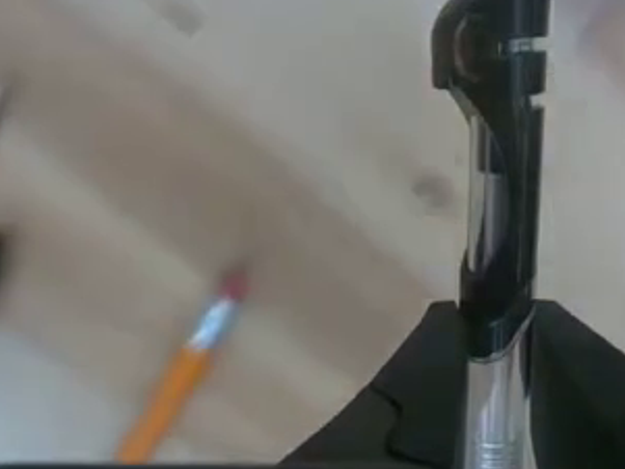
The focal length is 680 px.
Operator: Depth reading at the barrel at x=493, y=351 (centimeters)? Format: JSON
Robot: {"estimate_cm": 9.7}
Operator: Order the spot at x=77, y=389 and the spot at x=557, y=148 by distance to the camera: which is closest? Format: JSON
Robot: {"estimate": "spot at x=557, y=148"}
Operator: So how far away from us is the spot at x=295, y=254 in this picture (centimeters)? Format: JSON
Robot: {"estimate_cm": 18.3}
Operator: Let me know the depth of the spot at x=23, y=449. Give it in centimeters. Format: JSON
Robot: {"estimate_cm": 20.4}
